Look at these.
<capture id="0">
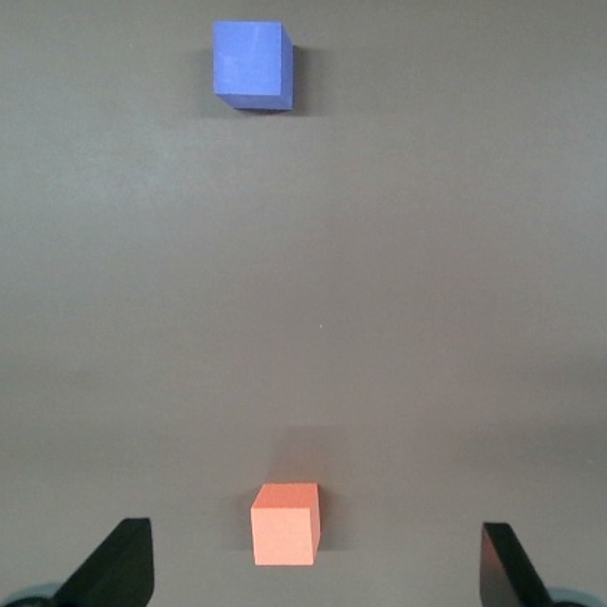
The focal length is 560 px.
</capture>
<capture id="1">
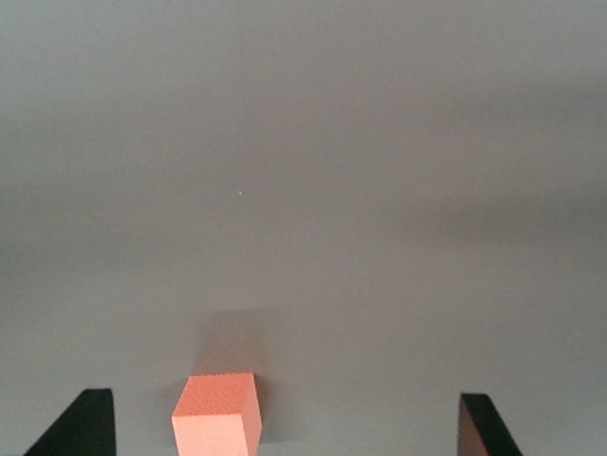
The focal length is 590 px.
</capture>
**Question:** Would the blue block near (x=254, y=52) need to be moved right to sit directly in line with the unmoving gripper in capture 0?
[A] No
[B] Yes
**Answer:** [B]

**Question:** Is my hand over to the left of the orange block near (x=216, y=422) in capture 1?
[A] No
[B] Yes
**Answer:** [A]

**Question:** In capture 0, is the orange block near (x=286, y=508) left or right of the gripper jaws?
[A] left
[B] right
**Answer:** [A]

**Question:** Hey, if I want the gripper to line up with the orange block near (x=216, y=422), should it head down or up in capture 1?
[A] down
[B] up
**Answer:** [A]

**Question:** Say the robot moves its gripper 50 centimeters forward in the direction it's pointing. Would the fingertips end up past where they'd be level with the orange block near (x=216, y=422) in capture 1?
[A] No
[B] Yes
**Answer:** [B]

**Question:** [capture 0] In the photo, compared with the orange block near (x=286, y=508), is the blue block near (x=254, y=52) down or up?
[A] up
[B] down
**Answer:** [A]

